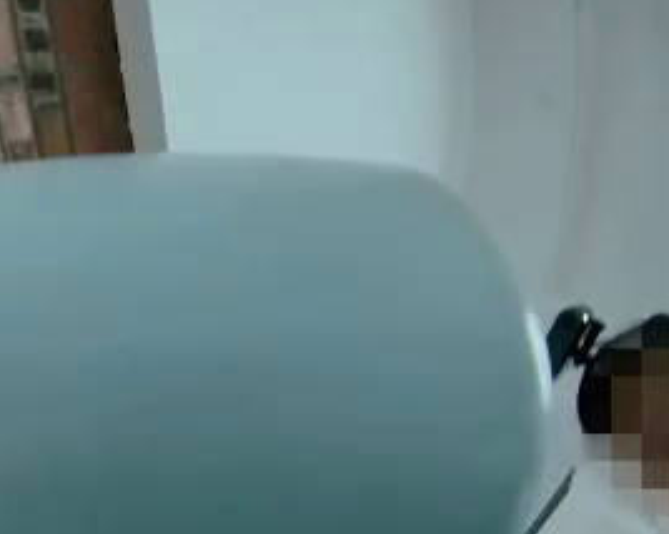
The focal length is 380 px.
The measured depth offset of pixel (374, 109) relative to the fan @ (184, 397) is 102.7 centimeters.
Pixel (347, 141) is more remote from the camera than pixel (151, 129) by 42.8 centimeters.
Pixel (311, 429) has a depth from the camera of 3.9 centimeters.
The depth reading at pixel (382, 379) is 4.4 centimeters.
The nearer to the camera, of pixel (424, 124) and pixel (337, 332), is pixel (337, 332).
